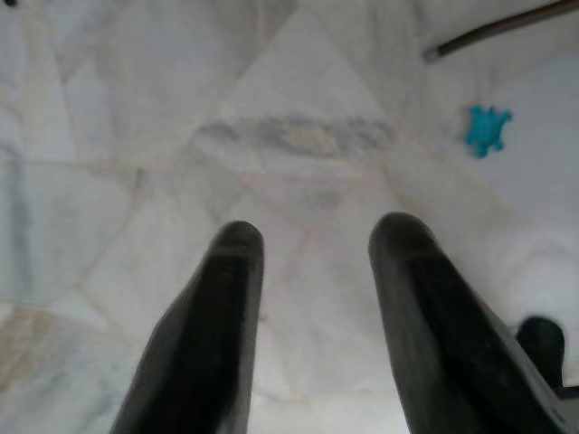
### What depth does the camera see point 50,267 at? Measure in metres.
0.808

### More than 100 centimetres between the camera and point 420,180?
No

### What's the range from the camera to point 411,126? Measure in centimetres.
67.6

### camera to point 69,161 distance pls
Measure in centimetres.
83.1

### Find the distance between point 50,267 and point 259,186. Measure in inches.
19.3

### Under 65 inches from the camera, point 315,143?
Yes

